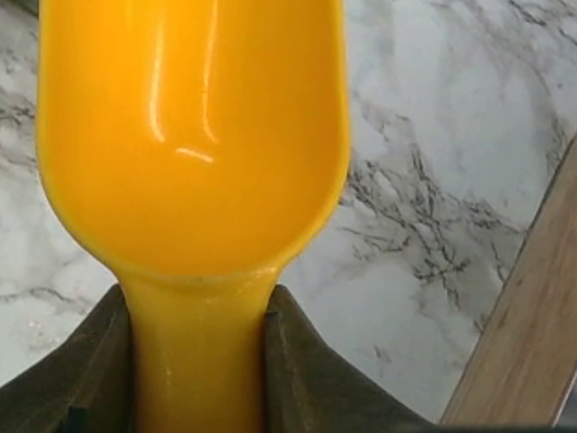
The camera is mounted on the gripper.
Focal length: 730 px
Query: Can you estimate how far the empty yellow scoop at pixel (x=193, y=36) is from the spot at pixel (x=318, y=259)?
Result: 0.252 meters.
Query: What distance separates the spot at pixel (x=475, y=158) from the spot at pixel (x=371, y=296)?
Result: 0.102 meters.
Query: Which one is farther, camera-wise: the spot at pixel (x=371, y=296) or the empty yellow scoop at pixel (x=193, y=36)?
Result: The spot at pixel (x=371, y=296).
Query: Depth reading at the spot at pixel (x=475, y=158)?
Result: 0.425 meters.
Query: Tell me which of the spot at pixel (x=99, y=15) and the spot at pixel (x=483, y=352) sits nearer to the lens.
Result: The spot at pixel (x=99, y=15).
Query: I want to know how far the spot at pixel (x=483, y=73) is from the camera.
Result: 0.424 meters.
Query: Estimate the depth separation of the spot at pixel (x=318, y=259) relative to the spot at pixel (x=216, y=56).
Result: 0.243 meters.
